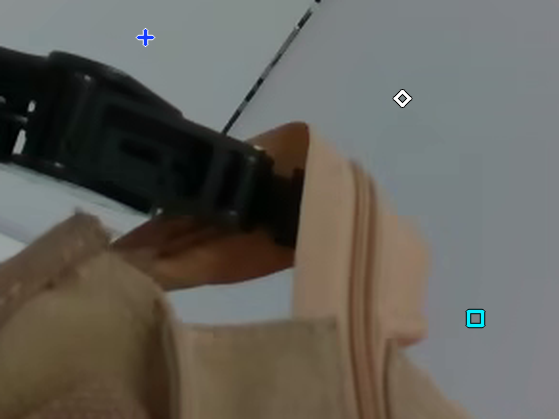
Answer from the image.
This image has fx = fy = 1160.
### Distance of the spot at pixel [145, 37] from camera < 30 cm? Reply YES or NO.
NO.

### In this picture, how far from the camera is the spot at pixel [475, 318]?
It's about 64.8 cm away.

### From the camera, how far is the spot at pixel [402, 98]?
It's 75.2 cm away.

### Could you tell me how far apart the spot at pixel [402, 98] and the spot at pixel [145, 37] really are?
Estimated: 18.3 cm.

